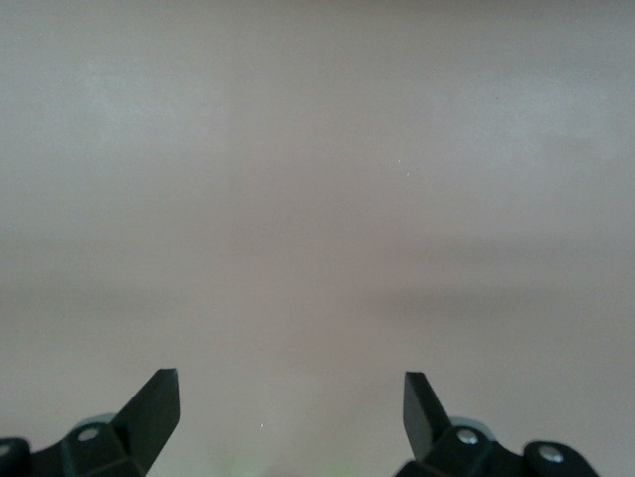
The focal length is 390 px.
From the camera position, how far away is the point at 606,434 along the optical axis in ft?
2.165

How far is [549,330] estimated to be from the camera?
2.033ft

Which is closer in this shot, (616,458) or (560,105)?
(560,105)

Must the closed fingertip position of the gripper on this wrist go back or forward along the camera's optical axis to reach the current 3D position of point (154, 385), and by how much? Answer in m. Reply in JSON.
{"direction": "back", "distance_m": 0.029}

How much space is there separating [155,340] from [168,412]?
0.517 meters

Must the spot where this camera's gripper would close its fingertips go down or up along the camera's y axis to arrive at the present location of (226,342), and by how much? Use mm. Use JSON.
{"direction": "down", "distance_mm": 103}

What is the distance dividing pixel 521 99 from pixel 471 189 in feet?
0.471

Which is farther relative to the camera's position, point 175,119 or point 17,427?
point 17,427

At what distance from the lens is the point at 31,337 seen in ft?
1.967

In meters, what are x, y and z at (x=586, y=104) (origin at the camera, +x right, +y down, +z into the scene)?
(0.388, -0.197, 0.553)

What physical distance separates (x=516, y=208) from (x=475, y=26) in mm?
267

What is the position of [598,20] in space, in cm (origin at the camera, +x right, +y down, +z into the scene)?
(38.8, -30.6, 53.1)

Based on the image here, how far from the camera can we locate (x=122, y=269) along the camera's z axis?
1.910ft

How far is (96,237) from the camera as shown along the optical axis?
1.875 ft

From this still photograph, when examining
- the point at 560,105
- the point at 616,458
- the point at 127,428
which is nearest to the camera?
the point at 127,428

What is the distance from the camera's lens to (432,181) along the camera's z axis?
570 millimetres

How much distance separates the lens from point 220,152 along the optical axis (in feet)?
1.816

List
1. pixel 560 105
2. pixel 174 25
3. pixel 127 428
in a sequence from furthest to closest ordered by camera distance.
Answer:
pixel 560 105 > pixel 174 25 > pixel 127 428

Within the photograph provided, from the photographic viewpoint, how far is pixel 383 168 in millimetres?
564

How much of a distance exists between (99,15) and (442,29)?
1.531 feet

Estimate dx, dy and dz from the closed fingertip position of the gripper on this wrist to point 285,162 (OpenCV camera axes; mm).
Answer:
(-40, -172, 395)

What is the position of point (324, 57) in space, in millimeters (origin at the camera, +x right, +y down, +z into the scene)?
(7, -254, 532)

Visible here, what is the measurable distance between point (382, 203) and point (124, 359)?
0.477 metres

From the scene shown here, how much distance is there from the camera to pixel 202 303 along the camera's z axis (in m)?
0.597

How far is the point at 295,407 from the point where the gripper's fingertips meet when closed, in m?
0.522

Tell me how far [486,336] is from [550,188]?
25.0cm

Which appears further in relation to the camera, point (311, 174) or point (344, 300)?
point (344, 300)
